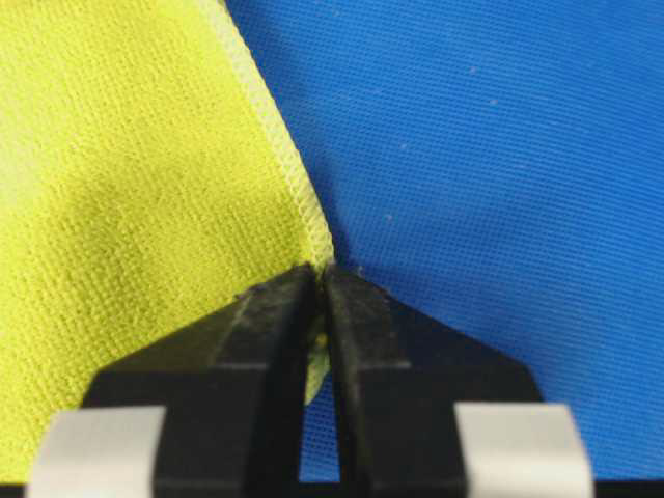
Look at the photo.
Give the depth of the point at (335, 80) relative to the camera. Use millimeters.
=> ~162 mm
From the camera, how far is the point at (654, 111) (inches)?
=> ~7 in
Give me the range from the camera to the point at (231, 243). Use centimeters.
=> ~16 cm
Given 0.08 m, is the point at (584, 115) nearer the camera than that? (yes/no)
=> No
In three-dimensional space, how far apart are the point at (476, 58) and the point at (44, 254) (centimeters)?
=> ~11 cm
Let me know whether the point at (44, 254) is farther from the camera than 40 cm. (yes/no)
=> No
